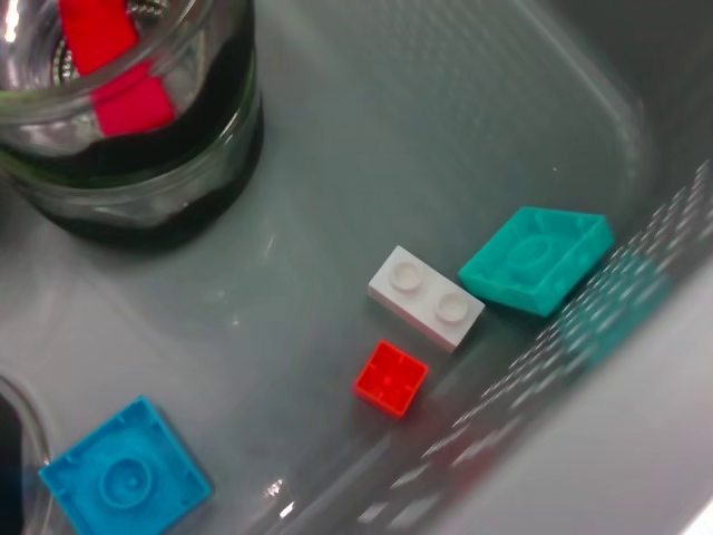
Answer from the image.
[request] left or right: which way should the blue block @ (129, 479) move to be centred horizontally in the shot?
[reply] Right.
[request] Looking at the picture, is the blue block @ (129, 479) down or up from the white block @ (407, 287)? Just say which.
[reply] Down.
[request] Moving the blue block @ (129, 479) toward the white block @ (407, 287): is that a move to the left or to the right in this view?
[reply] Right.
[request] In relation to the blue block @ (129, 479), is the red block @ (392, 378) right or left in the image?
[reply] Right.
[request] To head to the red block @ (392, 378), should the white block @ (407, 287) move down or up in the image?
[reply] Down.
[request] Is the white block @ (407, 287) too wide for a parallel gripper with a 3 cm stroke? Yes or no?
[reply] No.
